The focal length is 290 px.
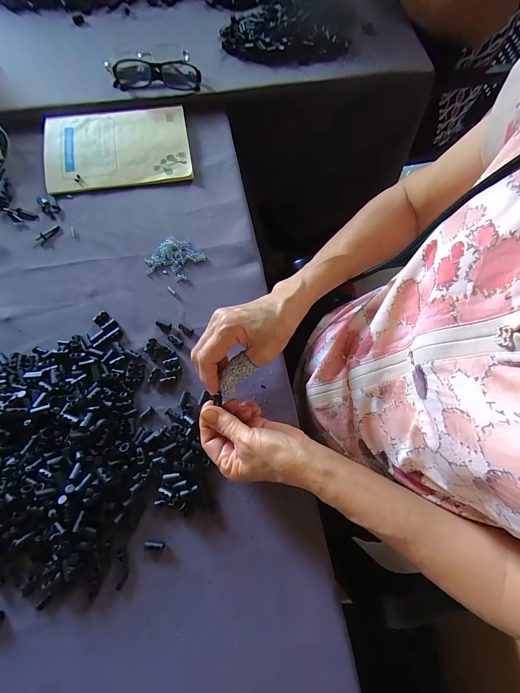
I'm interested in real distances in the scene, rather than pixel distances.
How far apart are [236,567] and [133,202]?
0.48 meters

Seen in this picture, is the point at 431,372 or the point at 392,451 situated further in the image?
the point at 392,451

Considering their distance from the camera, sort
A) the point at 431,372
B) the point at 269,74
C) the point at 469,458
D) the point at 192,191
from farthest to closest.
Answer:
1. the point at 269,74
2. the point at 192,191
3. the point at 431,372
4. the point at 469,458

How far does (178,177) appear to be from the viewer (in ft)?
1.40

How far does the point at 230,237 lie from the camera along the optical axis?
1.309 feet

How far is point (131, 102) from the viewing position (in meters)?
0.45

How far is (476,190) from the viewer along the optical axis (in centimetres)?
19.1

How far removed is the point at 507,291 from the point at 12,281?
0.51 meters

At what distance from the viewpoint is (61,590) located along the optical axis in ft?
0.89

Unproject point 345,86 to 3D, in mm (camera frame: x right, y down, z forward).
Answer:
(143, -437, 482)

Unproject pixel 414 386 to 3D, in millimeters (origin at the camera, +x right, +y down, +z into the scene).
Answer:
(133, 34, 247)

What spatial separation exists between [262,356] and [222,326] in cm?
4.7

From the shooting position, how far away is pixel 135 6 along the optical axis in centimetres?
53.0

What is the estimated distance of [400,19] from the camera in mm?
515

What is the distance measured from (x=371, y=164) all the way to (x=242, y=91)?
318 mm

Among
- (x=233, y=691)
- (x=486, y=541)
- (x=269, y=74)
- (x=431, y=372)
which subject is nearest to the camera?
(x=431, y=372)

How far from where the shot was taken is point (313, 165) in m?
0.59

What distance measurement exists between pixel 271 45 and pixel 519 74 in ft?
1.47

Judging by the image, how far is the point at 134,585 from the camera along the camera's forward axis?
27.8 centimetres

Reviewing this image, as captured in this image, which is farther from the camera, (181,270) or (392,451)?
(181,270)

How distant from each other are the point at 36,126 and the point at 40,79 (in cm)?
11.7

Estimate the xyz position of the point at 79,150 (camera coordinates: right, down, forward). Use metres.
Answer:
(-0.271, -0.295, 0.431)

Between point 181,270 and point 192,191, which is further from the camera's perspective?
point 192,191
